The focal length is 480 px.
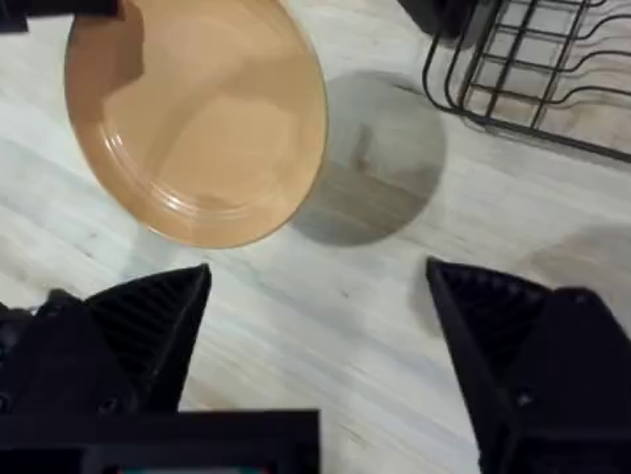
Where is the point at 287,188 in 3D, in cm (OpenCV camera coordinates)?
(-1.8, -3.0, 29.8)

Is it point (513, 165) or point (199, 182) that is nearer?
point (199, 182)

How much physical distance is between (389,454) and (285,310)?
6.90 inches

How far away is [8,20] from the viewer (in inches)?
9.29

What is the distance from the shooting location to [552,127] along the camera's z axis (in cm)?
41.6

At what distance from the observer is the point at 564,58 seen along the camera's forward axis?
412mm

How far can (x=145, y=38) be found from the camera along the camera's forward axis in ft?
0.976

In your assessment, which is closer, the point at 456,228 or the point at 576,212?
the point at 576,212

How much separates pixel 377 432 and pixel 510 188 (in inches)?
10.41

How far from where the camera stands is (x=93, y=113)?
1.046ft

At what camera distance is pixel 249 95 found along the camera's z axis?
0.296 meters

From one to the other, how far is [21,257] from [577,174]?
2.332ft

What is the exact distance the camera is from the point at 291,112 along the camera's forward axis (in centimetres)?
28.6

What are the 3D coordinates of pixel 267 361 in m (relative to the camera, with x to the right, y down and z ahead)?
(-0.052, 0.136, 0.527)

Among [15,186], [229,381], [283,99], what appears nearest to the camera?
[283,99]

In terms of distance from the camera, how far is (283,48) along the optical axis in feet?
0.893

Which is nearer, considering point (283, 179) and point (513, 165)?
point (283, 179)

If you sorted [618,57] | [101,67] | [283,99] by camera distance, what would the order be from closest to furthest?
[283,99] < [101,67] < [618,57]

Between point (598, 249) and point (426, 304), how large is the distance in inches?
5.97

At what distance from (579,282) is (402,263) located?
0.493ft

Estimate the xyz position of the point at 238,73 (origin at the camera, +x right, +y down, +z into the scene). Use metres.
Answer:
(-0.047, -0.100, 0.293)

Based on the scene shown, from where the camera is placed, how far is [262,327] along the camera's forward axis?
530 millimetres

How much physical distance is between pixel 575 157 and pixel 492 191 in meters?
0.071
